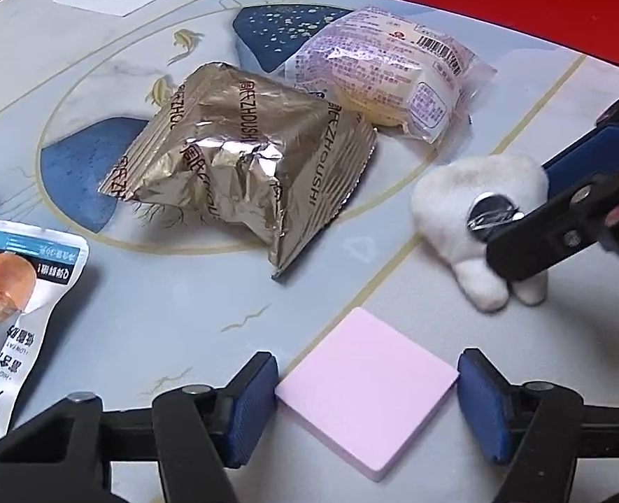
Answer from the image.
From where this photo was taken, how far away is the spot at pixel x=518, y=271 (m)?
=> roughly 0.164 metres
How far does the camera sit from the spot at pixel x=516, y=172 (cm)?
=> roughly 17.6 centimetres
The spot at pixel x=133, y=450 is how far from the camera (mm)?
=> roughly 100 millimetres
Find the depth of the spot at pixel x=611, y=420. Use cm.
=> roughly 8.8 centimetres
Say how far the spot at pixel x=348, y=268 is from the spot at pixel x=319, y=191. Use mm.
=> roughly 33 millimetres
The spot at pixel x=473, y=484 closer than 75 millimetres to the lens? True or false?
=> false
